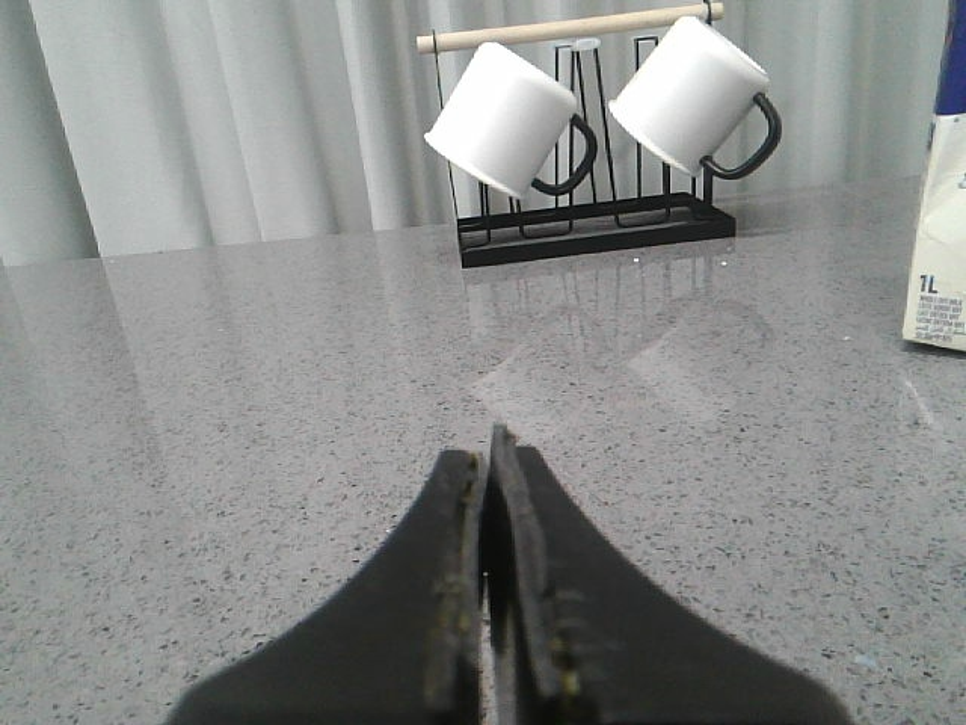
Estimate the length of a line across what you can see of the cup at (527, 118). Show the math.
True size ≈ 8.6 cm
Edge pixels: (487, 183), (552, 79)
Apparent size = sqrt((552 - 487)^2 + (183 - 79)^2) = 123 px
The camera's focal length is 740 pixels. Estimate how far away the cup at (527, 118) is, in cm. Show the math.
Distance = focal length * true size / apparent size = 740 * 8.6 / 123 = 51.7 cm
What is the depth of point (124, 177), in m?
0.775
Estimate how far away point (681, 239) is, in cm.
60.8
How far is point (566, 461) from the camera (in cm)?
31.0
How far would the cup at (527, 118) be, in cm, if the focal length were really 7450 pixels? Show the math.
Distance = focal length * true size / apparent size = 7450 * 8.6 / 123 = 520.9 cm
